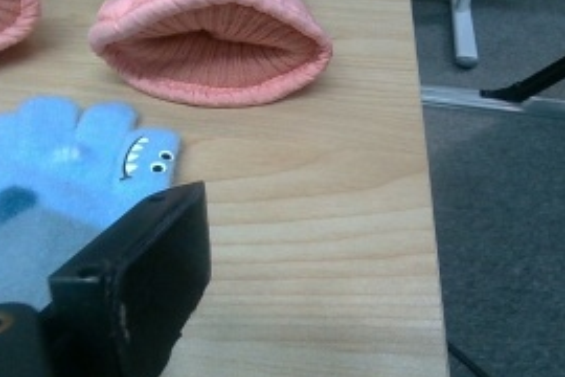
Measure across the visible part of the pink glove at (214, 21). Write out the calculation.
Actual span ≈ 8.8 cm
Endpoints: (97, 21), (314, 21)
Apparent span = 314 - 97 = 217 px
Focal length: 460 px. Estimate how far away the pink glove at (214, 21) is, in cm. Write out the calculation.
Distance from the camera = focal length * actual span / apparent span = 460 * 8.8 / 217 = 18.7 cm
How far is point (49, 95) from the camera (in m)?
0.200
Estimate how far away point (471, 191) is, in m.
1.043
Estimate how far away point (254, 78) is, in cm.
19.9
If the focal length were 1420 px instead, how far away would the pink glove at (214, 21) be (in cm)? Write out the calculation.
Distance from the camera = focal length * actual span / apparent span = 1420 * 8.8 / 217 = 57.6 cm
